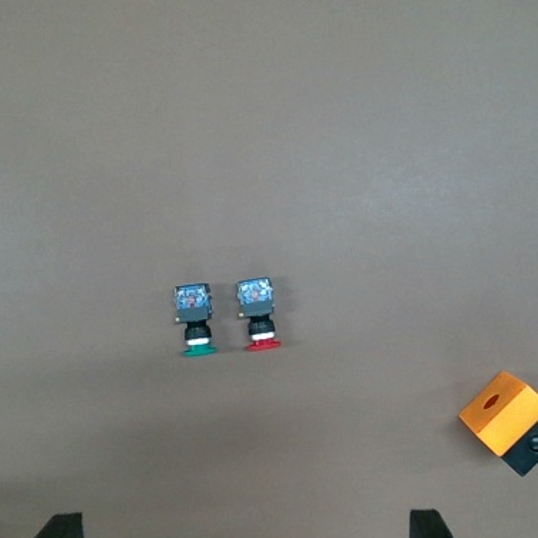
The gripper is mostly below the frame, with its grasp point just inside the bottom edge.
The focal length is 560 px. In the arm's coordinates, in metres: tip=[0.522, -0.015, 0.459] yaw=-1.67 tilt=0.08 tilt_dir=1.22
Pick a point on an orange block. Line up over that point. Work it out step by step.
Orange block: at (504, 411)
Spot straight below the gripper: (303, 333)
Offset right in the image ≈ 0.202 m
Offset up in the image ≈ -0.069 m
Image right, in the arm's axes = (cos(yaw), sin(yaw)) = (cos(-1.67), sin(-1.67)) = (-0.099, -0.995)
Image up, in the arm's axes = (-sin(yaw), cos(yaw)) = (0.995, -0.099)
Move = offset right × image right + offset up × image up = 0.202 × (-0.099, -0.995) + (-0.069) × (0.995, -0.099) = (-0.089, -0.194) m
New position = tip + move = (0.522, -0.015) + (-0.089, -0.194) = (0.433, -0.209) m
Length of the move = √((-0.089)² + (-0.194)²) = 0.213 m
Already lined up (within 0.02 m)? 0.213 ≥ 0.02, so no
